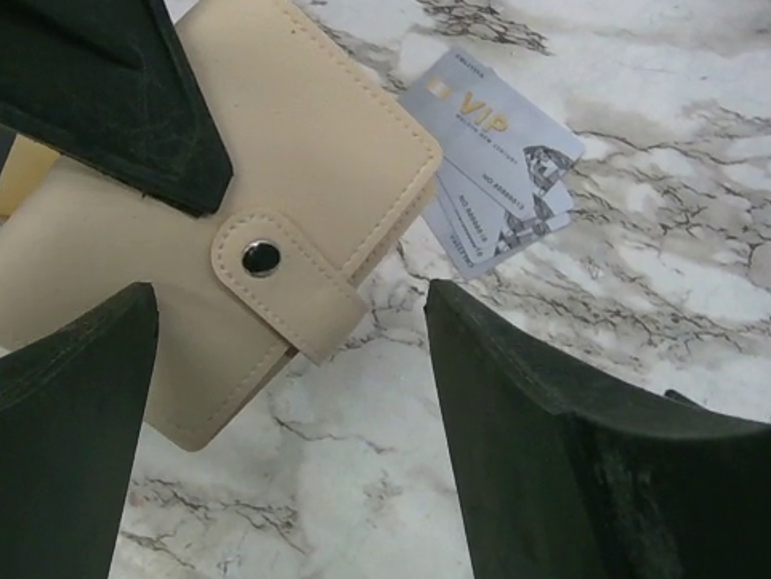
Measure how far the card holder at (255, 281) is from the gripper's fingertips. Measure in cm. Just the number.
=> 0.9
